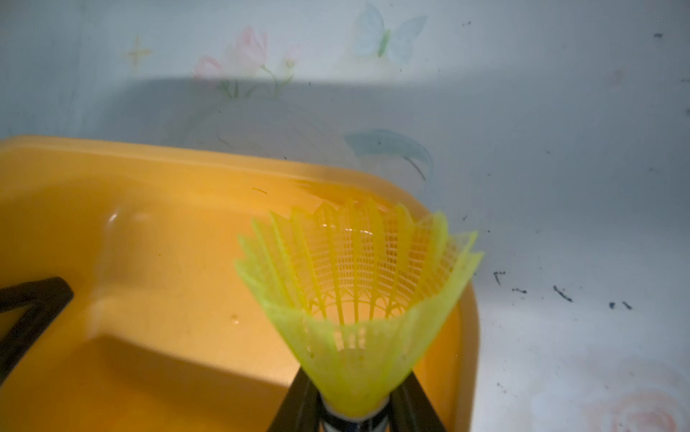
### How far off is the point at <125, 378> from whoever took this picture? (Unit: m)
I'd estimate 0.170 m.

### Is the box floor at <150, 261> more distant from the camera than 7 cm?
yep

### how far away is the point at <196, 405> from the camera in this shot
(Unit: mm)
The depth is 159 mm.

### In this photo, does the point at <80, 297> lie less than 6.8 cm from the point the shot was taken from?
nope

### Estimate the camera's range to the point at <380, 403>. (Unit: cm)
Looks like 6.5 cm.

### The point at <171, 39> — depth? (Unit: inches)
It's 7.6 in away.

